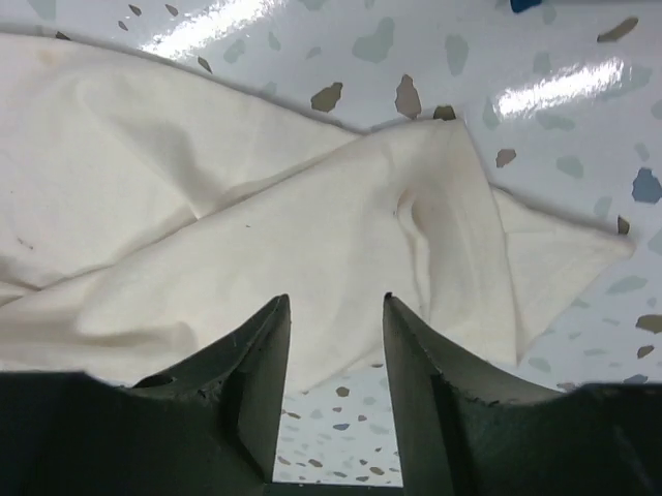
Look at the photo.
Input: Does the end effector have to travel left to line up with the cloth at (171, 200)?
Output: Yes.
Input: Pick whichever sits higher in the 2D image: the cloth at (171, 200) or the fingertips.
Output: In the 2D image, the cloth at (171, 200) appears higher than the fingertips.
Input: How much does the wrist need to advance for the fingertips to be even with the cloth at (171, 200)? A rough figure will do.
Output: 11cm more.
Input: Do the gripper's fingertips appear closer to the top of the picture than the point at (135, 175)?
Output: No.
